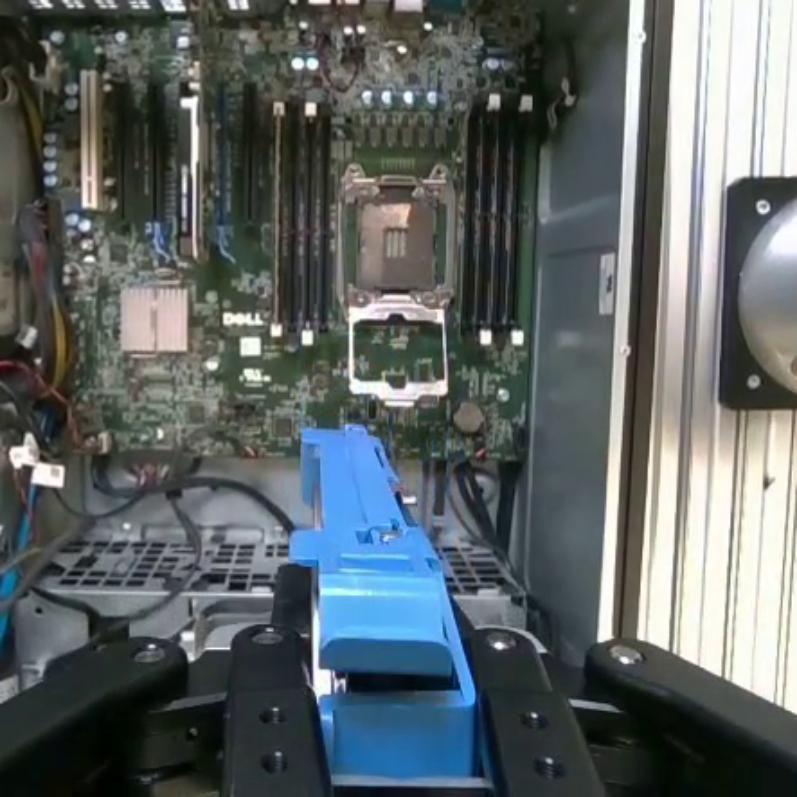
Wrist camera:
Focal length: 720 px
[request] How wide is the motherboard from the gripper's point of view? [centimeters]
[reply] About 30.9 cm across.
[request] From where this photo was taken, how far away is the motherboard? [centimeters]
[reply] Approximately 46.7 cm.
